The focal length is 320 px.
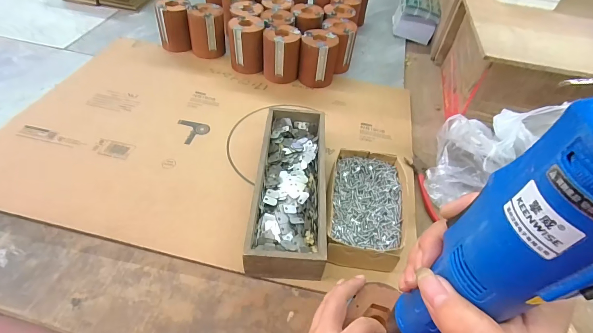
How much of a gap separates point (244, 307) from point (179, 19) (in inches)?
24.41

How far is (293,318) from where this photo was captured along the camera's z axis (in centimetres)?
40.3

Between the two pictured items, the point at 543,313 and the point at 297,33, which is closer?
the point at 543,313

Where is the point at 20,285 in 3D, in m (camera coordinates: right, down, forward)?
(-0.353, 0.152, 0.407)

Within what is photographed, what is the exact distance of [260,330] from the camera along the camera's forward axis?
0.39 meters

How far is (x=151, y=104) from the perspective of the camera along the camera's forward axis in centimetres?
63.1

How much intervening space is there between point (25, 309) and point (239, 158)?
34.0 cm

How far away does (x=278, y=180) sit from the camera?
0.49 metres

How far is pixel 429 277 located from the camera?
0.16 metres

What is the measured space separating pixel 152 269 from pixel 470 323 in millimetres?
404

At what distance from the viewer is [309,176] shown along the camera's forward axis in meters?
0.50

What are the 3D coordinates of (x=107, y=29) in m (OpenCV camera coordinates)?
(-0.482, -0.348, 0.808)

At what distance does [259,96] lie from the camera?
2.198 feet

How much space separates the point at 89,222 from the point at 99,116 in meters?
0.23

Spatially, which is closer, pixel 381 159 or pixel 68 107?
pixel 381 159

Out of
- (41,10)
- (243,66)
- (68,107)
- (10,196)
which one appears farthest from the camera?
(41,10)

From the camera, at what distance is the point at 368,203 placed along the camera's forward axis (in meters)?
0.49

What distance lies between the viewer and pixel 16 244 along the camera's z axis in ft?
1.44

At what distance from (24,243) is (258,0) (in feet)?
2.17

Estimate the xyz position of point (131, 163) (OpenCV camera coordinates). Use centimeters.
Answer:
(-27.6, -0.5, 53.1)

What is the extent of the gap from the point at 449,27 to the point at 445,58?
70 mm

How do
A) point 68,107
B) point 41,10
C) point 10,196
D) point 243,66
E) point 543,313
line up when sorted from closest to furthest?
point 543,313 → point 10,196 → point 68,107 → point 243,66 → point 41,10

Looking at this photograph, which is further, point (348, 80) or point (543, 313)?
point (348, 80)
